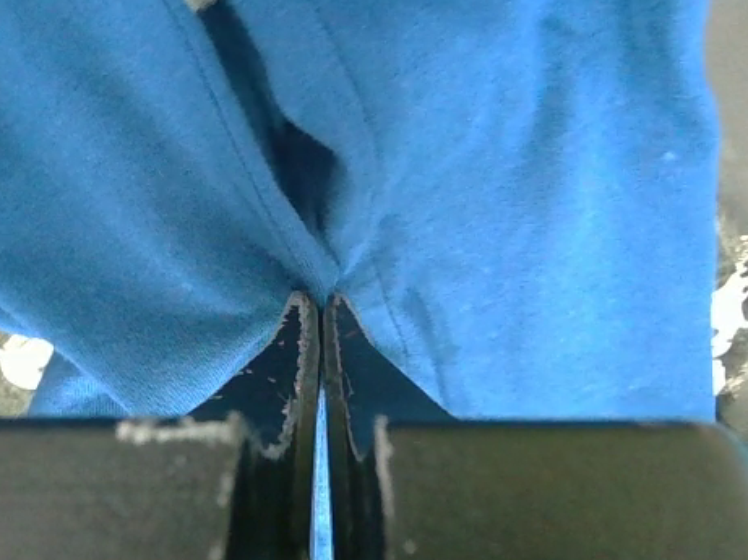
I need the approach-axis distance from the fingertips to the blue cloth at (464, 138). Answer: Approx. 2 centimeters.
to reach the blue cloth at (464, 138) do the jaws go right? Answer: Yes.
